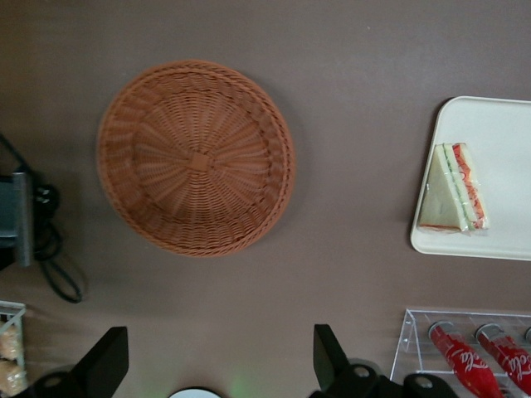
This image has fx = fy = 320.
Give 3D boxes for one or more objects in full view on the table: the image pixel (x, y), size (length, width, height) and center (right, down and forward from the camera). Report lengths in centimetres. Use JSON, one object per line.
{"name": "round wicker basket", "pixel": [195, 157], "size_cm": [28.7, 28.4, 5.7], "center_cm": [-10.2, -5.6, 50.8]}

